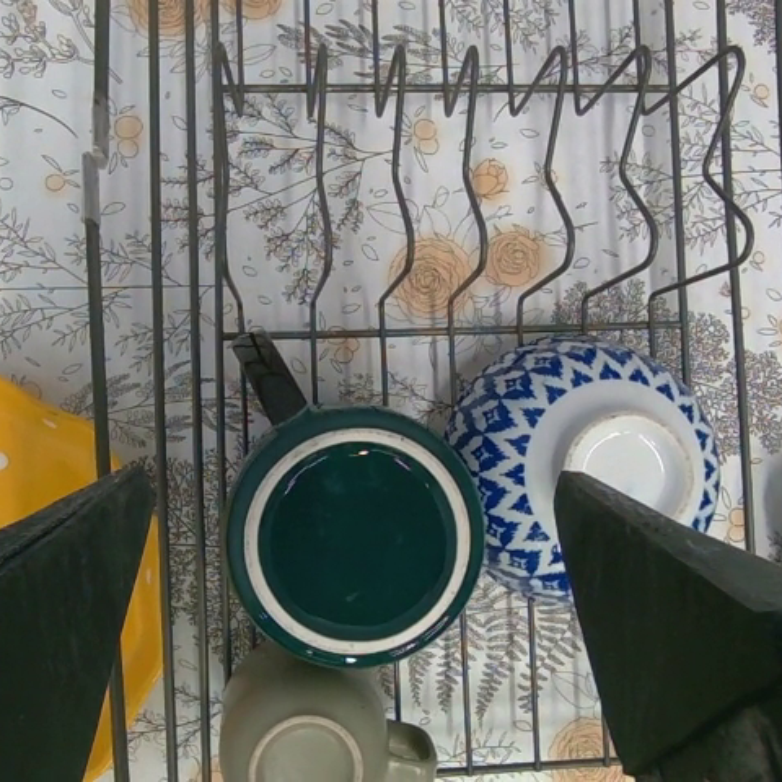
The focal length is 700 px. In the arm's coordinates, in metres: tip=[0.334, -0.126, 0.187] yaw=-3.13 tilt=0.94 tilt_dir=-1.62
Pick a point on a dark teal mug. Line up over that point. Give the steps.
Dark teal mug: at (355, 535)
Going straight down, the gripper lands at: (333, 474)
Offset right in the picture ≈ 0.007 m
Offset up in the picture ≈ -0.019 m
Picture right, in the arm's axes = (cos(yaw), sin(yaw)) = (cos(-3.13), sin(-3.13)) = (-1.000, -0.012)
Picture up, in the arm's axes = (-sin(yaw), cos(yaw)) = (0.012, -1.000)
Move = offset right × picture right + offset up × picture up = 0.007 × (-1.000, -0.012) + (-0.019) × (0.012, -1.000) = (-0.007, 0.019) m
Target = tip + move = (0.334, -0.126) + (-0.007, 0.019) = (0.327, -0.107) m
Distance to move = √((-0.007)² + 0.019²) = 0.02025 m
Lined up to begin with (within 0.02 m)? 0.02025 ≥ 0.02, so no
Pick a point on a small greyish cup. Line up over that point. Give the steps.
Small greyish cup: at (307, 733)
Going straight down, the gripper lands at: (333, 474)
Offset right in the picture ≈ -0.008 m
Offset up in the picture ≈ -0.091 m
Picture right, in the arm's axes = (cos(yaw), sin(yaw)) = (cos(-3.13), sin(-3.13)) = (-1.000, -0.012)
Picture up, in the arm's axes = (-sin(yaw), cos(yaw)) = (0.012, -1.000)
Move = offset right × picture right + offset up × picture up = -0.008 × (-1.000, -0.012) + (-0.091) × (0.012, -1.000) = (0.007, 0.091) m
Target = tip + move = (0.334, -0.126) + (0.007, 0.091) = (0.341, -0.035) m
Distance to move = √(0.007² + 0.091²) = 0.091 m
Lined up to begin with (within 0.02 m)? 0.091 ≥ 0.02, so no
